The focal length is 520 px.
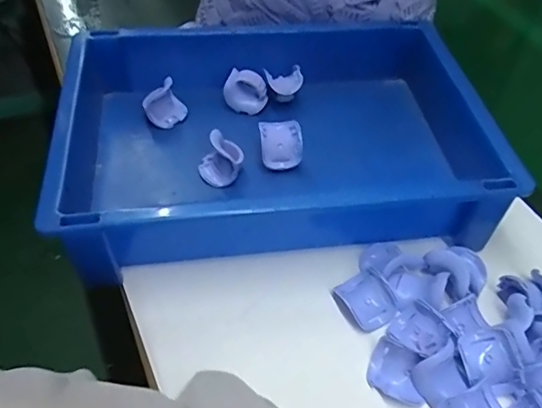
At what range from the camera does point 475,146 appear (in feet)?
1.208

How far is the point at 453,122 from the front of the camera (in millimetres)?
403

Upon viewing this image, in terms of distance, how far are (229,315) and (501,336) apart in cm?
17.2

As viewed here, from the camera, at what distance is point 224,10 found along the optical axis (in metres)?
0.494

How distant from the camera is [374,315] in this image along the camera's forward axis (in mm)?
337

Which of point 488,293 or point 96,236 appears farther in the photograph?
point 488,293

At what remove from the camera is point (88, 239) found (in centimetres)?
29.4

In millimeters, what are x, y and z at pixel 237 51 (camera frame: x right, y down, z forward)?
(-28, -128, 438)

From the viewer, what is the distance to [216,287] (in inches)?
13.94

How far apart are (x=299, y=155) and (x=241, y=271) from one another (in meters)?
0.101

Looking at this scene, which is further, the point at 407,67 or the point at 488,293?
the point at 407,67

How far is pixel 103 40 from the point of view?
420 millimetres

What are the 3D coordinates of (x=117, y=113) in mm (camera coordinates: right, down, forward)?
(-130, -77, 440)

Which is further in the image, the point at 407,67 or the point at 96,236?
the point at 407,67

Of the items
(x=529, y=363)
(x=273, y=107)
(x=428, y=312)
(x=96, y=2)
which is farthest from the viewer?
(x=96, y=2)

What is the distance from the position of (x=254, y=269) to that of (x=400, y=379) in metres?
0.118

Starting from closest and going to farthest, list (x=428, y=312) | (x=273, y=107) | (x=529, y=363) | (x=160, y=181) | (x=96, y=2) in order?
(x=529, y=363)
(x=428, y=312)
(x=160, y=181)
(x=273, y=107)
(x=96, y=2)

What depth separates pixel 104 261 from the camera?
31.7cm

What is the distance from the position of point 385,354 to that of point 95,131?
27.4cm

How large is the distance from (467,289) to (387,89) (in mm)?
221

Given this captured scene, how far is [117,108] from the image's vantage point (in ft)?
1.451

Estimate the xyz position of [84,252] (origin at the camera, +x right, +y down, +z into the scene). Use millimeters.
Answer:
(-110, 28, 306)

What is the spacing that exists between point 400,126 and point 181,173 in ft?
0.624
